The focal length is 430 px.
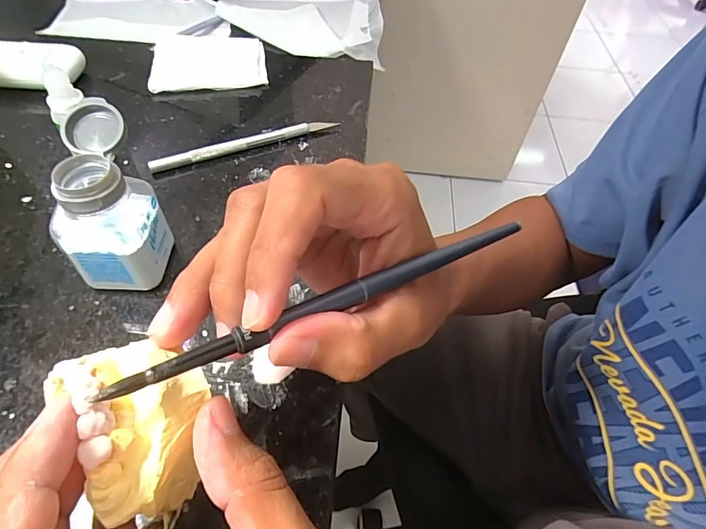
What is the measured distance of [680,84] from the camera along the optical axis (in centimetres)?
25.8

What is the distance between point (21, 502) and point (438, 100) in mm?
1268

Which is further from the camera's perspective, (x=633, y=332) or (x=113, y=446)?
(x=633, y=332)

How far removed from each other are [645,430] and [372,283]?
238 mm

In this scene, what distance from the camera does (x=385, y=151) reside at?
1.341 metres

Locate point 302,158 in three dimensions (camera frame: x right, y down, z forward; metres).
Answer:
(-0.037, -0.077, 0.306)

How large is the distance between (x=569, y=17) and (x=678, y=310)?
3.554ft

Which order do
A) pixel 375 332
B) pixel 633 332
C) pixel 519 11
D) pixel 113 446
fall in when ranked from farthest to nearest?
pixel 519 11 > pixel 633 332 > pixel 375 332 > pixel 113 446

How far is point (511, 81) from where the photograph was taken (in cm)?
116.8

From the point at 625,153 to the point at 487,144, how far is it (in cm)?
109.5

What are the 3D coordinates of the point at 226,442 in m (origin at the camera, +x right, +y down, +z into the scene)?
(-0.036, 0.051, 0.123)

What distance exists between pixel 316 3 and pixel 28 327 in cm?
47.4

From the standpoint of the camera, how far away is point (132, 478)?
0.119m

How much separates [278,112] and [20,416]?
25.6 centimetres

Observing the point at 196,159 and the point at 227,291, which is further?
the point at 196,159

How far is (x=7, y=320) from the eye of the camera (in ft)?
0.710

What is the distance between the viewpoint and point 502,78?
1.160m

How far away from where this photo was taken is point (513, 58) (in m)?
1.125

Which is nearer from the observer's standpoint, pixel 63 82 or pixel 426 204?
pixel 63 82

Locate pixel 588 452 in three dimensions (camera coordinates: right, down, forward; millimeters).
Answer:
(163, 130, 305)

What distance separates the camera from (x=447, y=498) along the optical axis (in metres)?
0.522

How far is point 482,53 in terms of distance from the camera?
1109 mm

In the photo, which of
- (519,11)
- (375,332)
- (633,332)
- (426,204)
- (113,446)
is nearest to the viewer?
(113,446)
